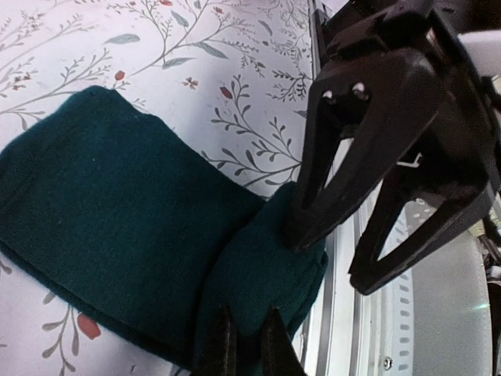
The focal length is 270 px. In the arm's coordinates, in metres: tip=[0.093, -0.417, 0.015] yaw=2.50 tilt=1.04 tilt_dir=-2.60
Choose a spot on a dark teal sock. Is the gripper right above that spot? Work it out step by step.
Dark teal sock: at (117, 215)
Spot straight below the gripper: (227, 318)
Gap right in the picture ≈ -0.053 m
Gap up in the picture ≈ 0.036 m
Picture right, in the arm's axes = (cos(yaw), sin(yaw)) = (cos(2.50), sin(2.50)) = (-0.801, 0.598)
Picture up, in the arm's axes = (-sin(yaw), cos(yaw)) = (-0.598, -0.801)
Move = gap right * picture right + gap up * picture up = -0.053 * (-0.801, 0.598) + 0.036 * (-0.598, -0.801) = (0.021, -0.061) m
New position = tip + move = (0.093, -0.417) + (0.021, -0.061) = (0.114, -0.478) m
Distance to move = sqrt(0.021^2 + (-0.061)^2) = 0.065 m
Lined up (within 0.02 m)? 0.065 >= 0.02, so no
